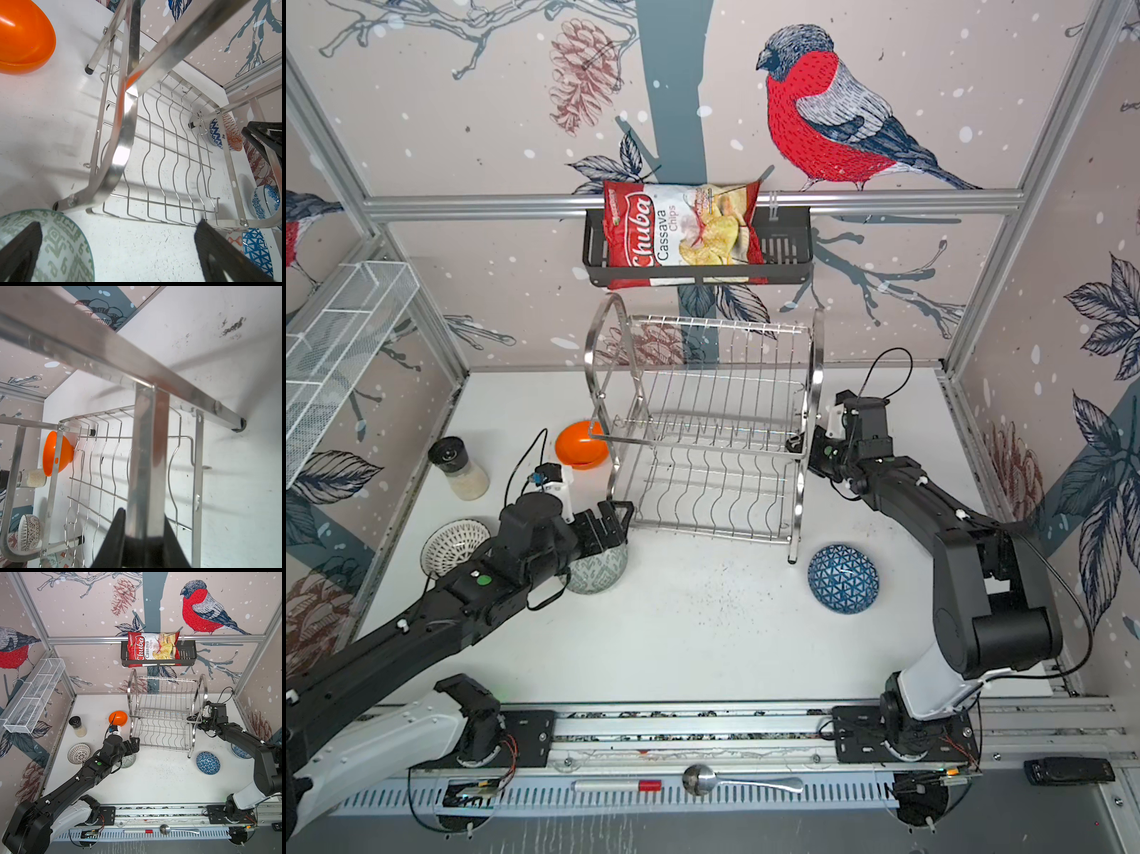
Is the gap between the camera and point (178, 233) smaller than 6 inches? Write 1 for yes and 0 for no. 0
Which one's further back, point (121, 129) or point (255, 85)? Point (255, 85)
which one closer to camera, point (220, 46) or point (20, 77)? Point (20, 77)
